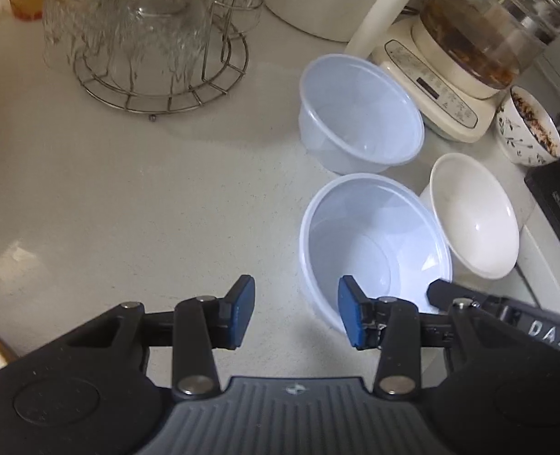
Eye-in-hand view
Tell me the distance from the camera to the spot at pixel x=258, y=127. Measure in metres. Answer: Roughly 0.286 m
Which is farther out, the white bowl seen at x=474, y=214 or the spot at pixel x=66, y=216? Answer: The white bowl seen at x=474, y=214
How far away does the tea maker seen at x=472, y=50 sit from the point where this was shot, in metres? Answer: Roughly 0.316 m
Let me know the depth of the spot at pixel x=210, y=312. Measure in metres. Answer: Roughly 0.106 m
How much extra depth does the spot at pixel x=434, y=60 have over the spot at pixel x=527, y=23, in metres? Answer: Roughly 0.096 m
